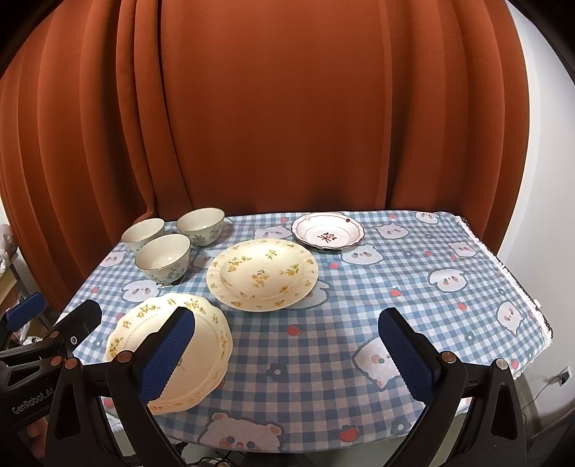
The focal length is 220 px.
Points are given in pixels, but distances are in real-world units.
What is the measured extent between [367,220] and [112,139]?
848 millimetres

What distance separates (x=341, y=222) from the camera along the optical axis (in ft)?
1.879

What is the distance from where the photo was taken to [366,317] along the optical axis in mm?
339

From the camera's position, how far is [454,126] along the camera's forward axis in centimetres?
47.0

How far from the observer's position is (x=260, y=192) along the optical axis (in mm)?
628

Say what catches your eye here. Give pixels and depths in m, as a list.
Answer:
- scalloped plate (208, 330): 0.307 m
- round plate (262, 272): 0.433 m
- small dish (328, 234): 0.553 m
- bowls (164, 257): 0.433 m
- tablecloth (431, 287): 0.380 m

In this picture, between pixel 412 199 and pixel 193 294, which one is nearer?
pixel 193 294

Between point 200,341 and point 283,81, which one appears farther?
point 283,81

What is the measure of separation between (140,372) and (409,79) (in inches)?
29.57

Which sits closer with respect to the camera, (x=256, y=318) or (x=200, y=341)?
(x=200, y=341)

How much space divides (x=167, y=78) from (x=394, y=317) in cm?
67.7

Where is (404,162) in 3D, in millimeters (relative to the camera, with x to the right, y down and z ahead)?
(362, -256, 574)

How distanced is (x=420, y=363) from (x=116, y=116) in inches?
33.31

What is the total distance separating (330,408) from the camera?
217 mm

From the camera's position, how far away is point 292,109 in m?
0.484

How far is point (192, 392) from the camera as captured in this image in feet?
0.716

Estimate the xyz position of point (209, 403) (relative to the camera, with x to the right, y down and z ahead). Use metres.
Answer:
(-0.099, 0.204, 0.222)

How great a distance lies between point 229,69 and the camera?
1.345 feet
